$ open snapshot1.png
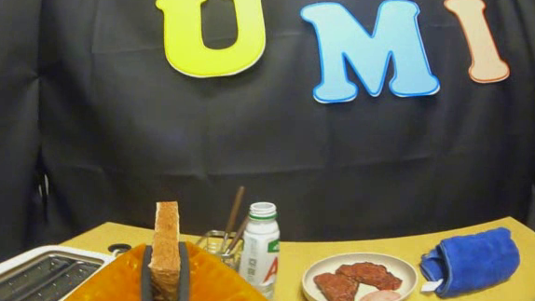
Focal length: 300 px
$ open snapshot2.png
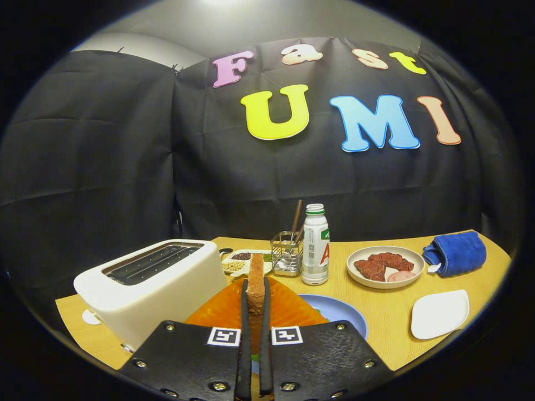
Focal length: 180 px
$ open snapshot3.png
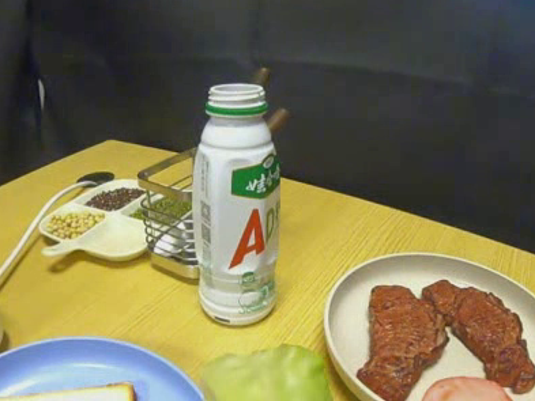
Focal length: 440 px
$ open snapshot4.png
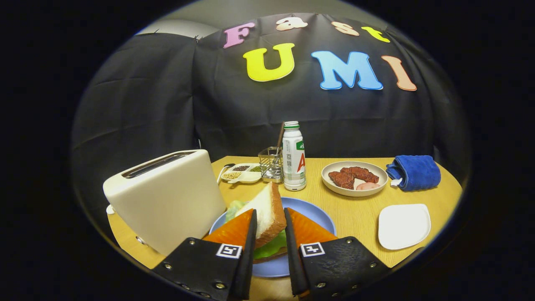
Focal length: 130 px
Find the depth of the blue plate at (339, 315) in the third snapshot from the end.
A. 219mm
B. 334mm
A.
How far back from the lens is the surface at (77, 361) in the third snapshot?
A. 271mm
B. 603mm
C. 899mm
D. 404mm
A.
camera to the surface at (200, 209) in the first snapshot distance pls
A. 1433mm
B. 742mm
B.
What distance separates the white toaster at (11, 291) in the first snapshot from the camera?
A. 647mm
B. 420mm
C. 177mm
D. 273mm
C.
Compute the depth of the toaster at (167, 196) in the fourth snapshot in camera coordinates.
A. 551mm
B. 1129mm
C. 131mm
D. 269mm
C.
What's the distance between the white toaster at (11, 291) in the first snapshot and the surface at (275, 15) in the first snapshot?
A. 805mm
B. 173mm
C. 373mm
A.
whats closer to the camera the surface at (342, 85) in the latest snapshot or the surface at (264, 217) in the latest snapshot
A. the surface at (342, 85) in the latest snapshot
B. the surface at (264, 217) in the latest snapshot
B.
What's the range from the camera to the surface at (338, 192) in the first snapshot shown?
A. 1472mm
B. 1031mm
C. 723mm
C.
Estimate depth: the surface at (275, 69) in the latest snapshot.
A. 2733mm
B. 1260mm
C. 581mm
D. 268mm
C.
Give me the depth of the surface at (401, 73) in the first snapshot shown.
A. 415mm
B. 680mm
B.
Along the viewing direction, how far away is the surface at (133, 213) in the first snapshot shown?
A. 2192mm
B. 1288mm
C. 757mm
C.
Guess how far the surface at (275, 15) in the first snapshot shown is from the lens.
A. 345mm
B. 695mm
B.
